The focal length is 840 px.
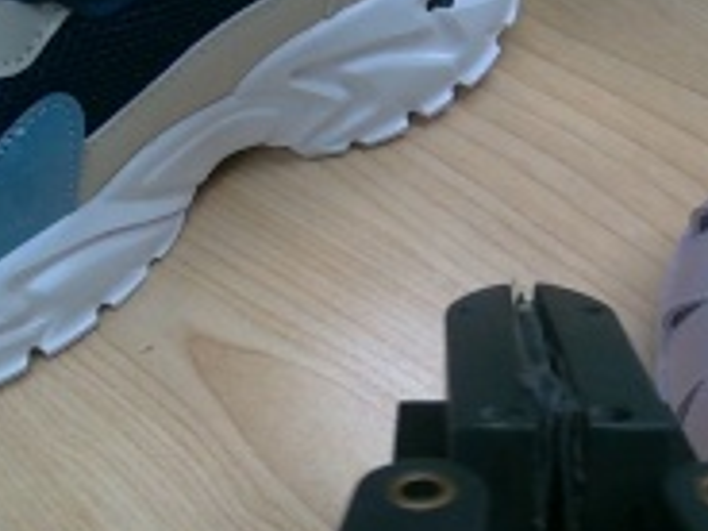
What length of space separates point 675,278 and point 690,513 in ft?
0.343

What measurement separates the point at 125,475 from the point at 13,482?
0.081 feet

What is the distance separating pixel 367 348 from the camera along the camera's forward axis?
0.189m

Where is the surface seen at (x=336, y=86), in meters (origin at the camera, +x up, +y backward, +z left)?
(0.043, -0.205, 0.003)

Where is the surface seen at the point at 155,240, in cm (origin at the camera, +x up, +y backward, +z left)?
(0.6, -20.8, 4.7)

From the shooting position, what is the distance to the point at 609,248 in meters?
0.193

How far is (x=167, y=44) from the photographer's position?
17.4 centimetres

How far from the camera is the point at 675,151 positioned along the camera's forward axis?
205mm

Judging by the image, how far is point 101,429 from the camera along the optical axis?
19.0cm

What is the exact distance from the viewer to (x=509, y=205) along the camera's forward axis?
205 mm

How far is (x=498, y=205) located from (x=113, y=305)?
95 mm

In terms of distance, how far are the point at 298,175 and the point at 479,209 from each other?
0.048m

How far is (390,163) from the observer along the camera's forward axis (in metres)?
0.218

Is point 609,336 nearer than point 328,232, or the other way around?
point 609,336

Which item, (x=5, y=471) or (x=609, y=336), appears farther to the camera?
(x=5, y=471)

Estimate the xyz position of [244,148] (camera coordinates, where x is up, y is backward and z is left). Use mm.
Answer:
(29, -214, 26)

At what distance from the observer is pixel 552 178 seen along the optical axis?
20.7 centimetres

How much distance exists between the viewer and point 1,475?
0.188 m

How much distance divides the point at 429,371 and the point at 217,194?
0.250ft

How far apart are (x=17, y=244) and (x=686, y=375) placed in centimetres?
13.8

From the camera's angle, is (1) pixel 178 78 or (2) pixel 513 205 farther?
(2) pixel 513 205

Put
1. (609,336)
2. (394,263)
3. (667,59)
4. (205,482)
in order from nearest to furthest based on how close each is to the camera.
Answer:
(609,336) → (205,482) → (394,263) → (667,59)

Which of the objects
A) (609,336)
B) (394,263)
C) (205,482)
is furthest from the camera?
(394,263)
